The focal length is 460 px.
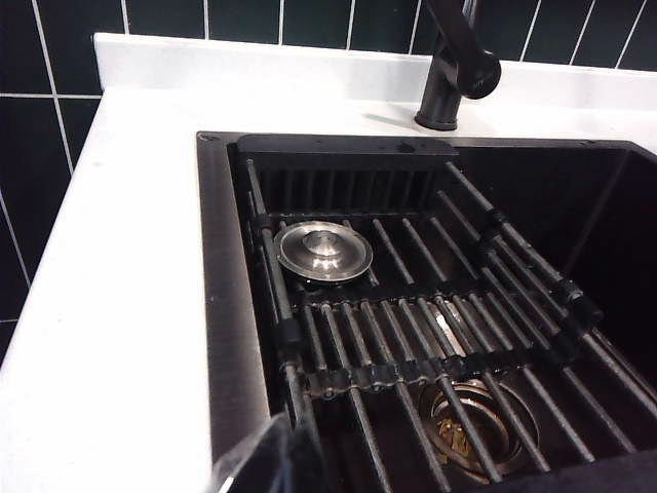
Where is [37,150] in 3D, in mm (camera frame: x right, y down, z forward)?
(-321, -104, 502)

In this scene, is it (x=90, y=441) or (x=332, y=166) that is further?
(x=332, y=166)

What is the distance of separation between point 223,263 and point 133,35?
329 mm

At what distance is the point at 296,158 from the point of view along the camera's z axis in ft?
1.350

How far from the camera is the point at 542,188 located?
1.742 feet

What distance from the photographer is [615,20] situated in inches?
23.53

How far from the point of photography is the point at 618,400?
0.489 metres

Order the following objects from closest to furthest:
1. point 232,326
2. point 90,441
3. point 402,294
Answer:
point 90,441 → point 232,326 → point 402,294

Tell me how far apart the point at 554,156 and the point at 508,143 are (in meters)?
0.058

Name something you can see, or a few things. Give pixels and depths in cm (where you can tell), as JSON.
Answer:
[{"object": "shiny round metal stopper", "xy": [323, 252], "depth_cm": 38.3}, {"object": "metal drain", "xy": [477, 421]}]

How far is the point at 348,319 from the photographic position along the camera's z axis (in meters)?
0.346

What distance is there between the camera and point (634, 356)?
525mm

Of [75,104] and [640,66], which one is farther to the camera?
[640,66]

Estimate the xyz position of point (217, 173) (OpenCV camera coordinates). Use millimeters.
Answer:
(-93, -58, 361)

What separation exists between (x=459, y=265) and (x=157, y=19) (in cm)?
38.7

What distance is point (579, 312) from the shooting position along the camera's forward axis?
299 mm

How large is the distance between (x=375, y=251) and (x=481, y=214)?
10.4 centimetres

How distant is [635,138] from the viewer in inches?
22.93
